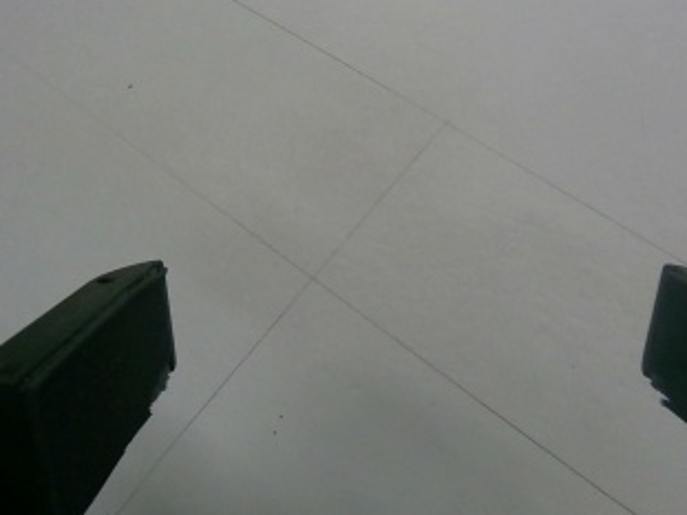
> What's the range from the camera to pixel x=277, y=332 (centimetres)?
18.0 centimetres
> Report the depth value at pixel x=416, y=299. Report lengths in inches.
7.2 inches
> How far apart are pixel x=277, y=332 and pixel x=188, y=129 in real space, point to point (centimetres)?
10.2 centimetres
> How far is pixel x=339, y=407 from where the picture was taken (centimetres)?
16.9 centimetres
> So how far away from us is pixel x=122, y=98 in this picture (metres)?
0.223 metres
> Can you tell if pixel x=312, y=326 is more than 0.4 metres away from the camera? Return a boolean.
False
